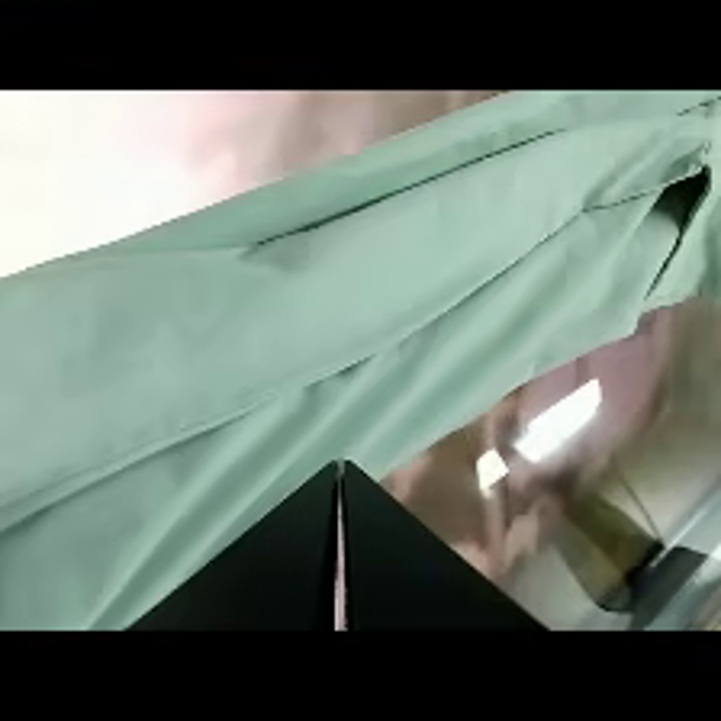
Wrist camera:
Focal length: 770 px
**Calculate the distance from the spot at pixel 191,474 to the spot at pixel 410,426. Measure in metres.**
0.115m.

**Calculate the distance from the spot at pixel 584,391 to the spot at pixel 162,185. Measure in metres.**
0.303m.

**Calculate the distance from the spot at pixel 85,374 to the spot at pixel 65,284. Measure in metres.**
0.029m.

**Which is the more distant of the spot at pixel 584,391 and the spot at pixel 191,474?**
The spot at pixel 584,391.

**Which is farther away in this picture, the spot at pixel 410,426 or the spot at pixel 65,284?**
The spot at pixel 410,426.

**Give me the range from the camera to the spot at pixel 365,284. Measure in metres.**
0.307m.

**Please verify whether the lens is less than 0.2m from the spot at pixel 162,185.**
No.

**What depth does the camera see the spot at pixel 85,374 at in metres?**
0.242m.

